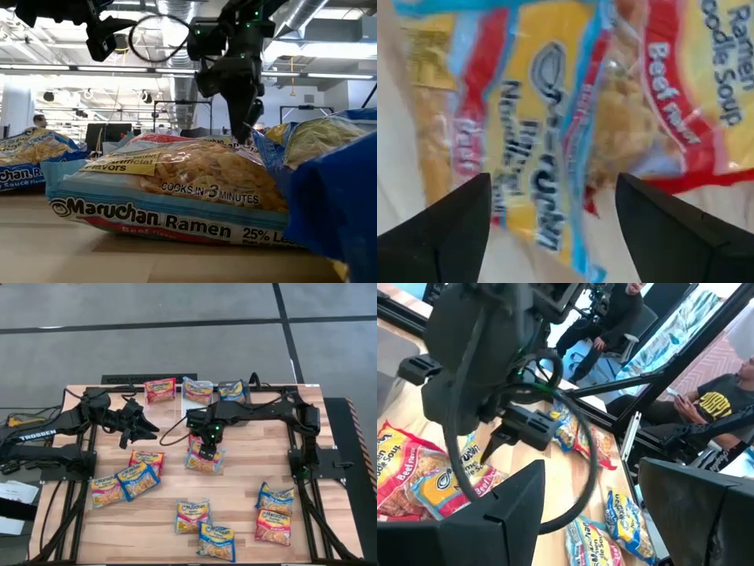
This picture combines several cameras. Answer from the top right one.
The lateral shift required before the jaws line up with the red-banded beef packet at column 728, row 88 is 8cm right.
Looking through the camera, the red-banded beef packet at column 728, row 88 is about 13cm away.
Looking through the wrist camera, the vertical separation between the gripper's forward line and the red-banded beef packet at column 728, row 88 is 3cm up.
